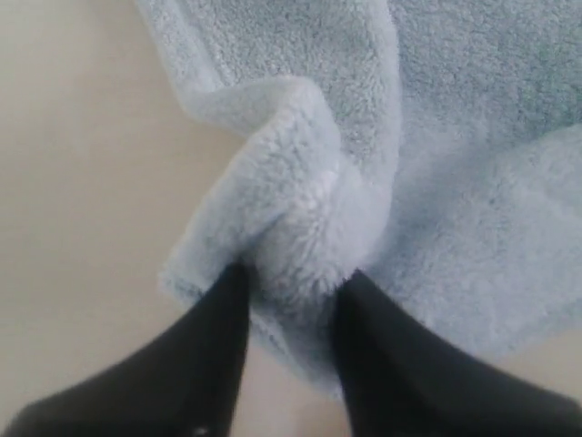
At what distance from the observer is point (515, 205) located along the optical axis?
0.622ft

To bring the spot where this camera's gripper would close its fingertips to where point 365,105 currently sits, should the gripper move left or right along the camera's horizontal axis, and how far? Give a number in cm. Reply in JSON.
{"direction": "right", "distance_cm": 3.0}

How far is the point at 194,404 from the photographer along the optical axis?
0.06 meters

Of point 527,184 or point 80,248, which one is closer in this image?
point 527,184

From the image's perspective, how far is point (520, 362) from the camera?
230 millimetres

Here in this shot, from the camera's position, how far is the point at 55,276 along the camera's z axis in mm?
256

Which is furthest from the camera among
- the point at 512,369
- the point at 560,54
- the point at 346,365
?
the point at 512,369

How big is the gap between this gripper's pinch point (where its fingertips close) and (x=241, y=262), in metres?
0.02

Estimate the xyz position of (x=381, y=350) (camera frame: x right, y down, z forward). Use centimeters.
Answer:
(1.5, 2.5, 7.4)

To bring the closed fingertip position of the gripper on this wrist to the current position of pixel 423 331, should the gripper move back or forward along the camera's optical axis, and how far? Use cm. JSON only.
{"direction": "back", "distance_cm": 3.8}

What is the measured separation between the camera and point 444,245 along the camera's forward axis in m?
0.20

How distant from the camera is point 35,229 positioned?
0.25 meters

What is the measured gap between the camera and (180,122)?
218 millimetres

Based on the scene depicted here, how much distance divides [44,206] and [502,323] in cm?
23.6

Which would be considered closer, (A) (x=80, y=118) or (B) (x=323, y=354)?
(B) (x=323, y=354)

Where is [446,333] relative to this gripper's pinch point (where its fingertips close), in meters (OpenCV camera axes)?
(0.069, 0.029, 0.082)

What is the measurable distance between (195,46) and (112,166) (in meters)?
0.08

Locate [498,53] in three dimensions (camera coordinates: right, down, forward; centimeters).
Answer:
(8.5, -5.9, 18.4)

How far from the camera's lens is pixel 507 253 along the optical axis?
7.60 inches

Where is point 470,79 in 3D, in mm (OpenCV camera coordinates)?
(76, -49, 188)

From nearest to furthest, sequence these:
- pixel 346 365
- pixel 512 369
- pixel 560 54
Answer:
1. pixel 346 365
2. pixel 560 54
3. pixel 512 369

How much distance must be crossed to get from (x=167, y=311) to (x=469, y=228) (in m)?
0.17

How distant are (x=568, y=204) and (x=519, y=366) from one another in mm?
94

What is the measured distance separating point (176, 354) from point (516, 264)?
6.58 inches

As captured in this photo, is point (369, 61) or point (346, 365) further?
point (369, 61)

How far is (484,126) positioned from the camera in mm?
192

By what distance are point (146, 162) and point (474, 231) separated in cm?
15.9
